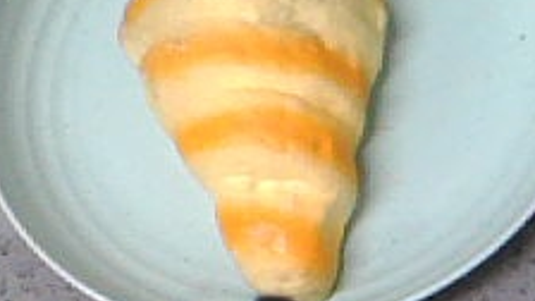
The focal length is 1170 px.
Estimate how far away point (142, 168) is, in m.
0.38
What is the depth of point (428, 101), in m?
0.37
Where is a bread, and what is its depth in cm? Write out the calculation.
Position in the image: (254, 32)
Endpoints: (175, 138), (385, 25)
Apparent span = sqrt((385 - 175)^2 + (138 - 25)^2) = 238 px
Actual span: about 7.3 cm
Depth = focal length * actual span / apparent span = 1170 * 7.3 / 238 = 35.9 cm
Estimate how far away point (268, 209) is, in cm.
33.1
